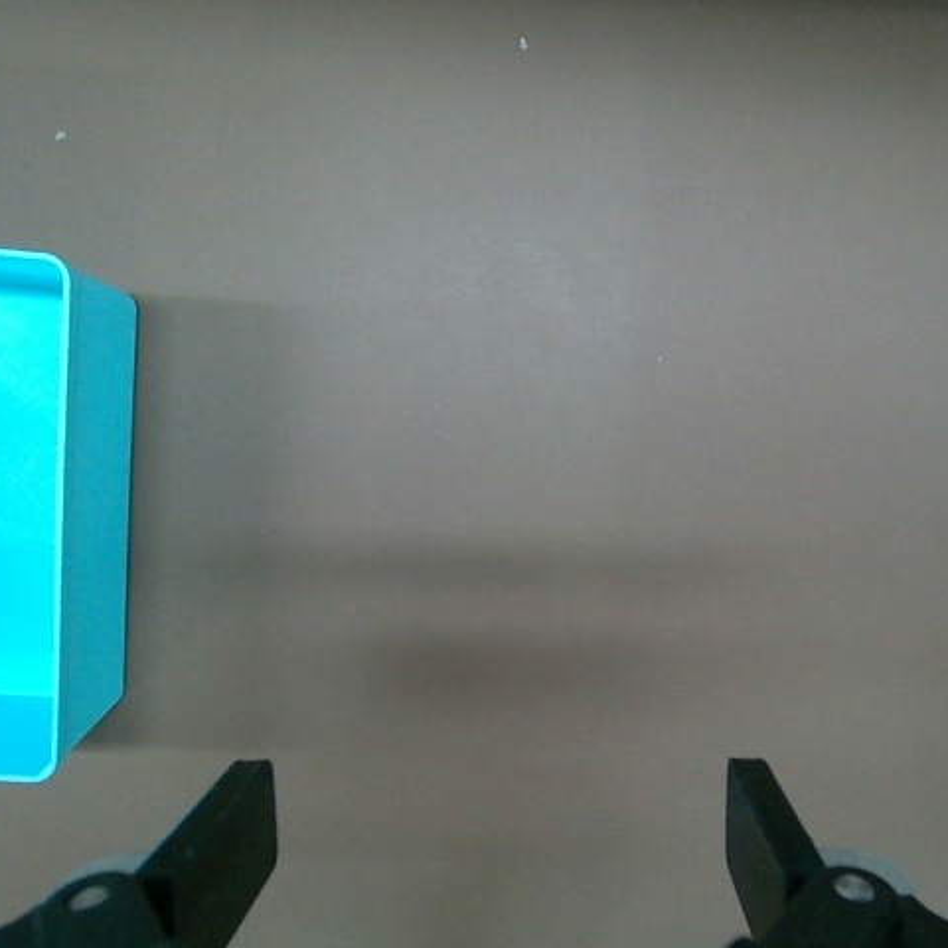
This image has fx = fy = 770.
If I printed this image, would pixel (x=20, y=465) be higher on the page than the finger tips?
yes

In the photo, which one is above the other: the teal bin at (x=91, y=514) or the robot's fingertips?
the teal bin at (x=91, y=514)

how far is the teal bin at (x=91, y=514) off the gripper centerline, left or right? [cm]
left 28.6

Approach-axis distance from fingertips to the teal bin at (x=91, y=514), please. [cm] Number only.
32.6

